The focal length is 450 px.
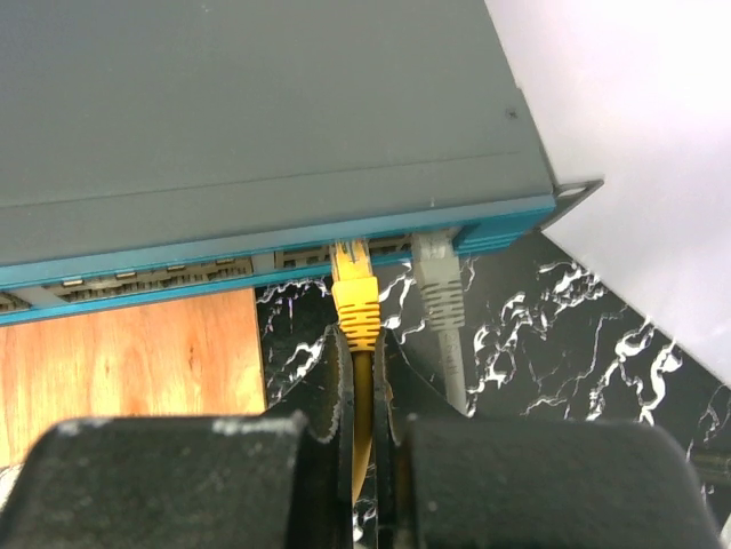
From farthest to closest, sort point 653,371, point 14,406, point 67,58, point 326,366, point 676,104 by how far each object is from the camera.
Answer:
point 653,371
point 14,406
point 676,104
point 67,58
point 326,366

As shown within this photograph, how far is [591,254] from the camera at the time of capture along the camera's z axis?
451 millimetres

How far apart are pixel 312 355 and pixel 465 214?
307 millimetres

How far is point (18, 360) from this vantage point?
38.1 centimetres

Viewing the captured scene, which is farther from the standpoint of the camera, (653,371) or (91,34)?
(653,371)

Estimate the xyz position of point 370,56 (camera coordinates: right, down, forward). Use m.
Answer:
(0.000, -0.074, 0.147)

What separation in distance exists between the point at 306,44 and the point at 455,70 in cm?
5.0

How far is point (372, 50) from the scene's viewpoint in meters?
0.148

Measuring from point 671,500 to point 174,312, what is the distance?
16.62 inches

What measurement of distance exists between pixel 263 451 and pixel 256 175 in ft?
0.327

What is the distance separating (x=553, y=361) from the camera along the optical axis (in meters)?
0.436

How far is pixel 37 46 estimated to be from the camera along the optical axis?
12.8 cm

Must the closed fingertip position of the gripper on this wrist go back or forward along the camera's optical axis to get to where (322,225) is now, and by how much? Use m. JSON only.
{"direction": "back", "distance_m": 0.023}

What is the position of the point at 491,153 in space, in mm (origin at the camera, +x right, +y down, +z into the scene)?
(39, -40, 144)

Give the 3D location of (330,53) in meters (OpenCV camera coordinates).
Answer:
(-0.013, -0.074, 0.145)

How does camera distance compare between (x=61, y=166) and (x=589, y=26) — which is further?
(x=589, y=26)

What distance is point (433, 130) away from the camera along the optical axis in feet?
0.467

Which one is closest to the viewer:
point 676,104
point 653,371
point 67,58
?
point 67,58

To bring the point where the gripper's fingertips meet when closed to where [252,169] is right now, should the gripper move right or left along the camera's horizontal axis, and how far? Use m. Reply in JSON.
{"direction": "left", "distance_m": 0.032}

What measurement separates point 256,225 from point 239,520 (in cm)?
9.5

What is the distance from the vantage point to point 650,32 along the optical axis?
0.261 m

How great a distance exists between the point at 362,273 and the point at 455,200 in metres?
0.036

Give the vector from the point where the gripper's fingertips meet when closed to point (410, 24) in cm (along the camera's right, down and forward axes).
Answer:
(1.6, -10.8, 0.5)

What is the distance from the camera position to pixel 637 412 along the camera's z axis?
430 millimetres

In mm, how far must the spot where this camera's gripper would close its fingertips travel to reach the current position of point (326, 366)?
43

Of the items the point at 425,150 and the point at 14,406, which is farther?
the point at 14,406

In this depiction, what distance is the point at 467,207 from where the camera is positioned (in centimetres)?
13.7
